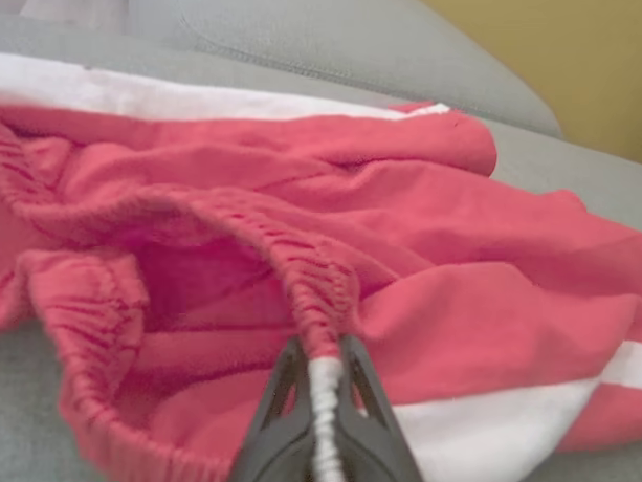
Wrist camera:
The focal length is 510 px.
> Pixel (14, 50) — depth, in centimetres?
26.7 cm.
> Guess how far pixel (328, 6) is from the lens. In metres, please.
0.694 m.
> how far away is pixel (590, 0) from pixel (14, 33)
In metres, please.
0.800 m.
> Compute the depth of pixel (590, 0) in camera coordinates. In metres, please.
0.801 m.
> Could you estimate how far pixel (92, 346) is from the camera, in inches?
4.2 in.
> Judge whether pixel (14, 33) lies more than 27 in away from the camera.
No.
